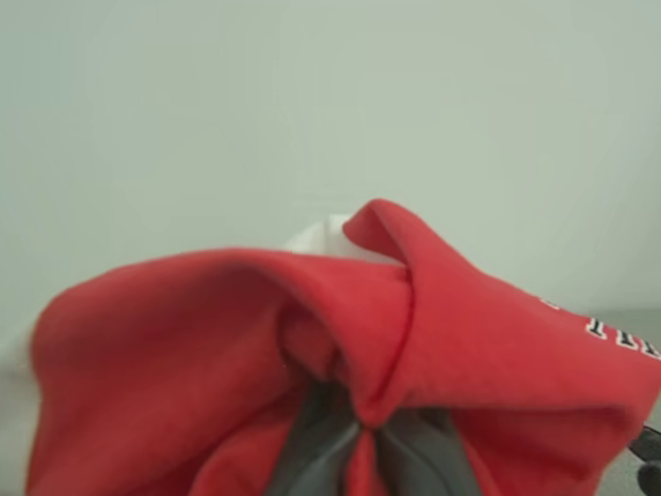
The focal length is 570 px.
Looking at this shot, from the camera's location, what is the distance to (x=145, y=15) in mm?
447

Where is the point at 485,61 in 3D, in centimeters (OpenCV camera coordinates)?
(17.3, -20.4, 63.3)

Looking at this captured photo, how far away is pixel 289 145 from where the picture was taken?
553 millimetres

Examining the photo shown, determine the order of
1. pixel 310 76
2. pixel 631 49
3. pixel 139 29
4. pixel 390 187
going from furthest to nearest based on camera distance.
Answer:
pixel 631 49, pixel 390 187, pixel 310 76, pixel 139 29

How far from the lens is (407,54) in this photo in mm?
579

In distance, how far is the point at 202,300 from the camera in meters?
0.10

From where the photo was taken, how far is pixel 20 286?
0.47m

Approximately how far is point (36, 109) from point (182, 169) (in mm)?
119

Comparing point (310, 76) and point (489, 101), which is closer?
point (310, 76)

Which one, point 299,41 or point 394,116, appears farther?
point 394,116

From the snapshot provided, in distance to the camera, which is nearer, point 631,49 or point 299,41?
point 299,41

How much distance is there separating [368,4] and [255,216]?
0.723ft

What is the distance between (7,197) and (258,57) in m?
0.23

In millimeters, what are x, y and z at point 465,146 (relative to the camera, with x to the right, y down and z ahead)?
(160, -119, 669)

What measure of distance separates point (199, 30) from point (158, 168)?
0.12m

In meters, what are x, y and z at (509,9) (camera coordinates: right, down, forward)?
(0.193, -0.255, 0.620)

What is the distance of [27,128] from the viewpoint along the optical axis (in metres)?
0.43

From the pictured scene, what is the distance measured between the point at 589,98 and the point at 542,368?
74.8 cm

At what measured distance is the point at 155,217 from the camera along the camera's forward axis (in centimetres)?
51.2

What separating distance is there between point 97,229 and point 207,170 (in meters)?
0.11

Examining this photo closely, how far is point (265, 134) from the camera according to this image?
0.54 metres

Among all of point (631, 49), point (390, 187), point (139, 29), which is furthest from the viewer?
point (631, 49)

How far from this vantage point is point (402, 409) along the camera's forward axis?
8.8 cm
